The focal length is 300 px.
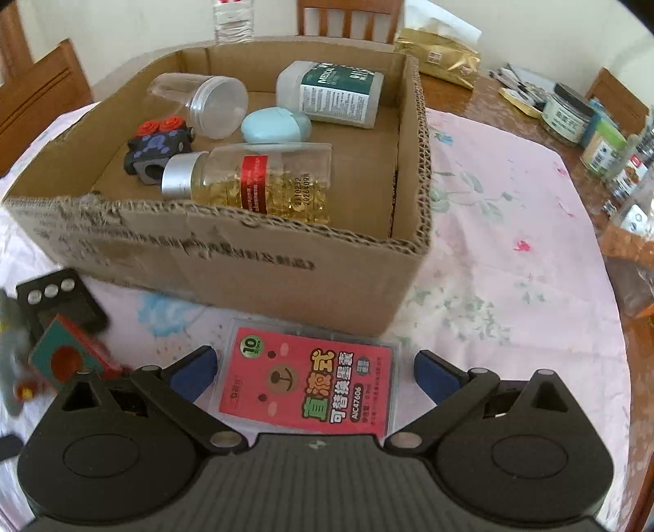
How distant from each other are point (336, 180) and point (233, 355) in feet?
0.422

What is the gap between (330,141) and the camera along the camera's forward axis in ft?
0.728

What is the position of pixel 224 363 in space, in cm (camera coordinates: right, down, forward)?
(-4.7, 4.2, 14.7)

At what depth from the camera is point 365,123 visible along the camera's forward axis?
218 millimetres

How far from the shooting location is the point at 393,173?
7.88 inches

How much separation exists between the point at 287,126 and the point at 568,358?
0.249 metres

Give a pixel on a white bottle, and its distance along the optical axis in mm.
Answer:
(331, 94), 204 mm

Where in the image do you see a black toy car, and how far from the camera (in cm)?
(160, 143), 17.2 cm

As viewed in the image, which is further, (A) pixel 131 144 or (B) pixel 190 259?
(A) pixel 131 144

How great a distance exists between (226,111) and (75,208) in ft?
0.489

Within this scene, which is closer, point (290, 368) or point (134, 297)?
point (290, 368)

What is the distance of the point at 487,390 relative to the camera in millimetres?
74

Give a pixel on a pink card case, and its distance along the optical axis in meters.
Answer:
(310, 380), 0.136 meters

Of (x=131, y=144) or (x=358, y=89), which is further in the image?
(x=358, y=89)

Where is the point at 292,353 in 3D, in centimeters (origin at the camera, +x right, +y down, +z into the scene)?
(-1.1, 3.4, 14.1)

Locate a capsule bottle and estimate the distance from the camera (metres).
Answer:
(254, 180), 0.136 metres

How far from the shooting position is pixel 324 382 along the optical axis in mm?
136

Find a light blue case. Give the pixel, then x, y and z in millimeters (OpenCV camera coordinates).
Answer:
(274,124), at (-30, -111, 195)

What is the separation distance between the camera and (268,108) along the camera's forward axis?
206mm

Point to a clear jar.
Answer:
[204, 102]

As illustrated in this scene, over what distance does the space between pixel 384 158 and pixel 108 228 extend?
0.613ft

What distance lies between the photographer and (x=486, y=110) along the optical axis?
0.311 meters

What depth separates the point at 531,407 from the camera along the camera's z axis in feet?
0.200
